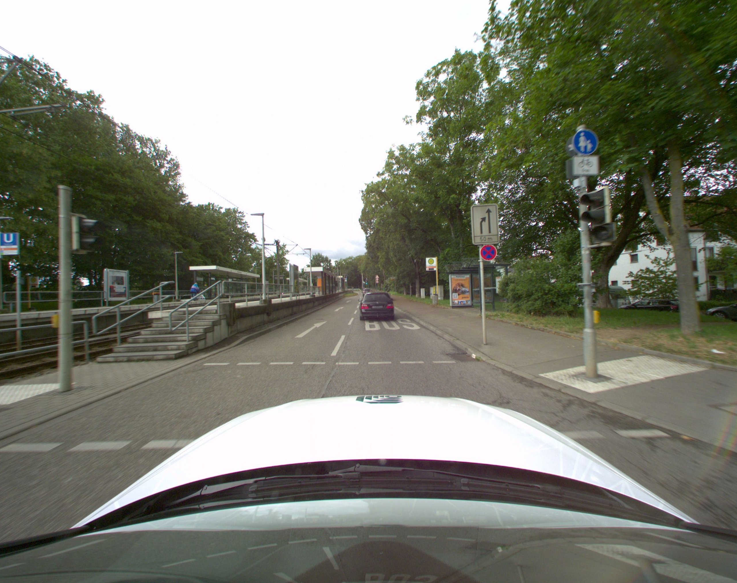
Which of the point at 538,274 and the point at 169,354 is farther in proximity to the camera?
the point at 538,274

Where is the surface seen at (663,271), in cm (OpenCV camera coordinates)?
(2410, -158, 2210)

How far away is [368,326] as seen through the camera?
11.9 metres

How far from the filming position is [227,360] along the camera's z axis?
635 cm

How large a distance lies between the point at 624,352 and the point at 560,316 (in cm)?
459

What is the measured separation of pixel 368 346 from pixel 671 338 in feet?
23.0

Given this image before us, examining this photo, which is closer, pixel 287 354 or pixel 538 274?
pixel 287 354

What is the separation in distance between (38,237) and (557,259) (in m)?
34.6

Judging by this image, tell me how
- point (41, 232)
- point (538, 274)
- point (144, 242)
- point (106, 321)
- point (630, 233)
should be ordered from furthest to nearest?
point (144, 242)
point (41, 232)
point (630, 233)
point (106, 321)
point (538, 274)

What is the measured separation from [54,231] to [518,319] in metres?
32.7

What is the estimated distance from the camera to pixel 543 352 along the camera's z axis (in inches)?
238

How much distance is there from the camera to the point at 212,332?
792 centimetres

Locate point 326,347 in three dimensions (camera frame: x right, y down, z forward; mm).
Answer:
(-1117, 1508, 7602)

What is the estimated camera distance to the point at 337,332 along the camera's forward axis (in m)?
10.5

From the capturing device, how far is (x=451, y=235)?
72.7 ft

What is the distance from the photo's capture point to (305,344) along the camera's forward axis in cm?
810

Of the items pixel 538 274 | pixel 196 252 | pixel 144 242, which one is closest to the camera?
pixel 538 274

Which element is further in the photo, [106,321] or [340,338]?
[106,321]

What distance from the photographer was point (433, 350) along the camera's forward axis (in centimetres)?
716

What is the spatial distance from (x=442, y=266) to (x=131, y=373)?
66.3 ft

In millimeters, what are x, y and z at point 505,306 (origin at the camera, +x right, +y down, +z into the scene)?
(6253, 646, 12547)

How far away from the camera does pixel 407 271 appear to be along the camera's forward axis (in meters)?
31.6

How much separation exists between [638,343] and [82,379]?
434 inches
